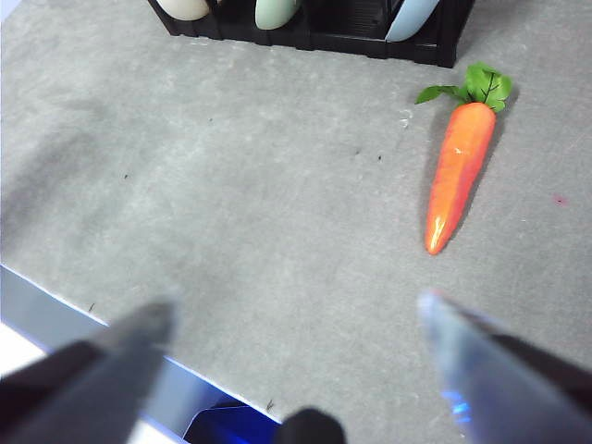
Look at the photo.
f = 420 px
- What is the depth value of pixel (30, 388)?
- Approx. 7.1 cm
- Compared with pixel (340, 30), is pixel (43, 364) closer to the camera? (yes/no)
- Yes
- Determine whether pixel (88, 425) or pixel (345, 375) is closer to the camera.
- Pixel (88, 425)
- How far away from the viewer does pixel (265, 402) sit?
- Approx. 34.3 cm
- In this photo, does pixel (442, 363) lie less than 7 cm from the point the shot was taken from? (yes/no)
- No
